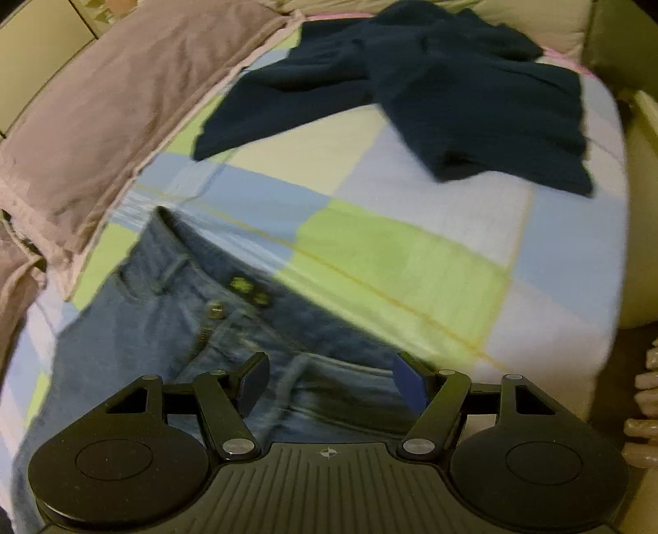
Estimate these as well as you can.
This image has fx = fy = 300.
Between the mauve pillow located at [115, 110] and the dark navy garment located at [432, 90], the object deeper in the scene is the mauve pillow.
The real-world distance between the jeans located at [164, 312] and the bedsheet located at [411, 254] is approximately 21.6 centimetres.
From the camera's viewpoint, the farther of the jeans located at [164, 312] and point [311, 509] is the jeans located at [164, 312].
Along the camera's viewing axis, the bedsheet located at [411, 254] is 21.0 centimetres out.
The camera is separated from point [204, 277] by 25.2 centimetres.
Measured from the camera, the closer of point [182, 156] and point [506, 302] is point [506, 302].
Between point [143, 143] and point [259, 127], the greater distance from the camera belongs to point [143, 143].
